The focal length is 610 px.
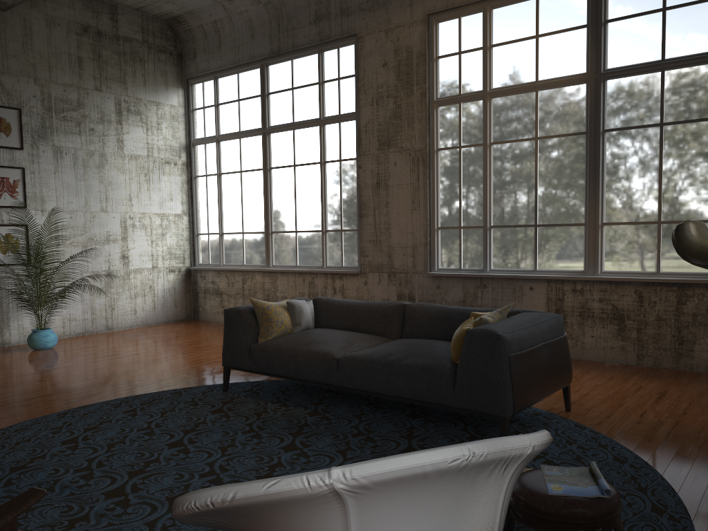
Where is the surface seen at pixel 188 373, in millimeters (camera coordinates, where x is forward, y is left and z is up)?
(6752, 1825, -974)

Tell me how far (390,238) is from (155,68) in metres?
5.34

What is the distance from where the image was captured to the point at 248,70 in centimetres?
1010

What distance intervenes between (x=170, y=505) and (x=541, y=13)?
6637 millimetres

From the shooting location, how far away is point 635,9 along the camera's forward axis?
21.6 feet

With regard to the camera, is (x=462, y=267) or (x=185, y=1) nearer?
(x=462, y=267)

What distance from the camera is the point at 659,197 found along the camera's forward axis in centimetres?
657

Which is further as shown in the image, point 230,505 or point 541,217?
point 541,217

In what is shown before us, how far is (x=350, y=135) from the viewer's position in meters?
8.96

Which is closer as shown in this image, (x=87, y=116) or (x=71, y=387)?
(x=71, y=387)

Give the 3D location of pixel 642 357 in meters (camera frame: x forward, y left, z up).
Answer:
(6.73, -3.17, -0.79)

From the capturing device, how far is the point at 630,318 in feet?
22.2

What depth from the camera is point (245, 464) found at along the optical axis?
400cm

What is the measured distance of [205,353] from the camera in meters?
7.92

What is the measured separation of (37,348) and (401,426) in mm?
5874

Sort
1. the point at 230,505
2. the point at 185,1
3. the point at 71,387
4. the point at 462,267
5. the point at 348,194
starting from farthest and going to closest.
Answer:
the point at 185,1 > the point at 348,194 > the point at 462,267 > the point at 71,387 > the point at 230,505

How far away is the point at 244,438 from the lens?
14.8 feet

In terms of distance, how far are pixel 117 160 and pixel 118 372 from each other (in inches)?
177

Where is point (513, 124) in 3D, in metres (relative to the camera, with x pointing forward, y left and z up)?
(7.48, -1.95, 1.96)

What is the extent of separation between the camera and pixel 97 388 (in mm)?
6159

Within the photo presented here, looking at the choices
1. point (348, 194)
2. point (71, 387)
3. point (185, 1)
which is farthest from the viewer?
point (185, 1)

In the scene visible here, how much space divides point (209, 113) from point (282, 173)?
2061 mm

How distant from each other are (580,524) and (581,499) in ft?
0.30
